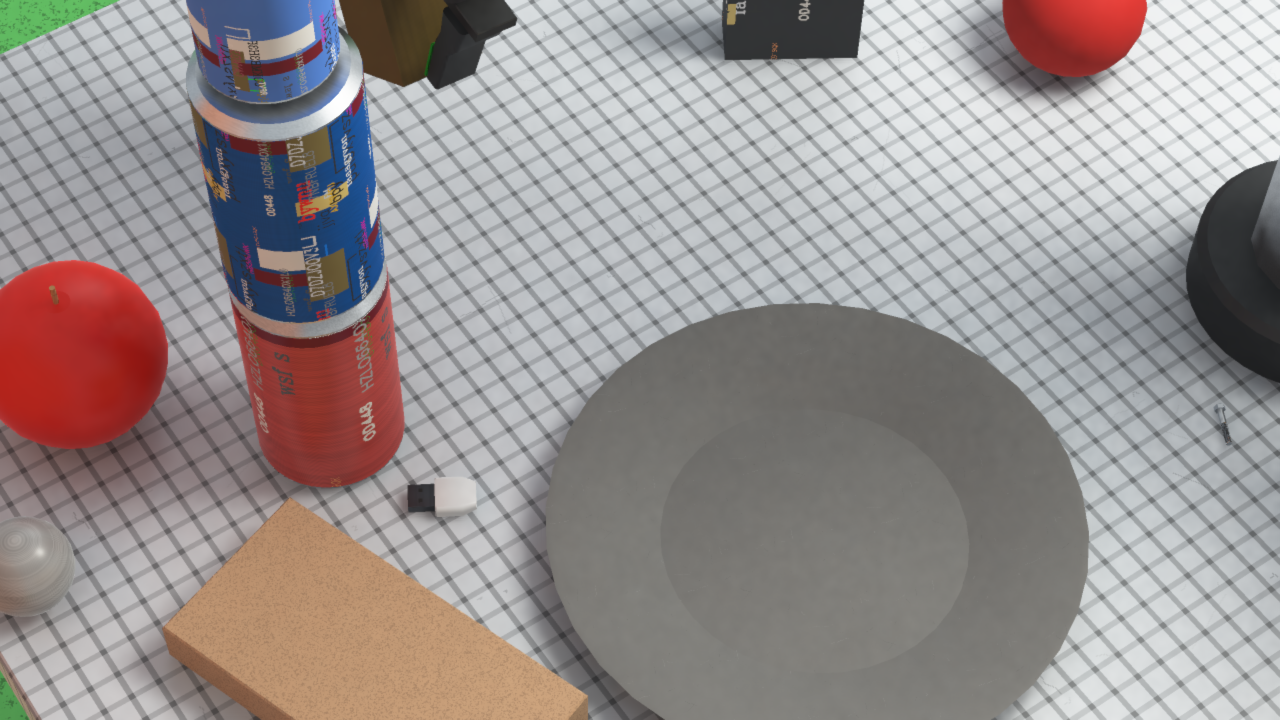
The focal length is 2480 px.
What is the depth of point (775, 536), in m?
1.092
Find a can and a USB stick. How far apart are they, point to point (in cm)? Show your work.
Can: at (293, 193), depth ≈ 93.8 cm
USB stick: at (444, 496), depth ≈ 109.8 cm
Offset in the image plane ≈ 13.1 cm
Depth offset = 109.8 - 93.8 = 16.0 cm
Distance = √(offset in the image plane² + depth offset²) = √(13.1² + 16.0²) = 20.7 cm
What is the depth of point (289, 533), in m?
1.066
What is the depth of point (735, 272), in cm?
118.2
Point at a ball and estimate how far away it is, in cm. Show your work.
Pixel: (33, 566)
Edge pixels: (37, 518), (37, 614)
Size in pixels = 614 - 518 = 96 px
True size ≈ 4.0 cm
Distance = focal length × true size / size in pixels = 2480 × 4.0 / 96 = 103.3 cm
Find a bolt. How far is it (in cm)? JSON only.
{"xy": [1223, 422], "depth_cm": 113.1}
